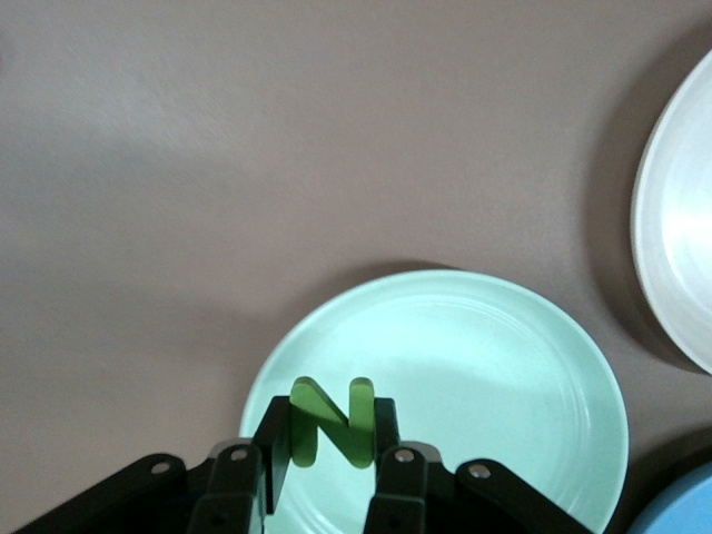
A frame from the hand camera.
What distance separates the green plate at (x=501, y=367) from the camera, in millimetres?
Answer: 235 millimetres
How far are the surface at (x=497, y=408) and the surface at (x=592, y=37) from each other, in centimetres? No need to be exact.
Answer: 20 centimetres
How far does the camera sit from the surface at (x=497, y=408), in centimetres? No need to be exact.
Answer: 24 centimetres
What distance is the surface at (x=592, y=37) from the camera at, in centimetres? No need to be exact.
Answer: 22 centimetres
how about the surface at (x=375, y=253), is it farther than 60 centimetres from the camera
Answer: No
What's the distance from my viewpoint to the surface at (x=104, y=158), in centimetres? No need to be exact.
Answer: 23 centimetres
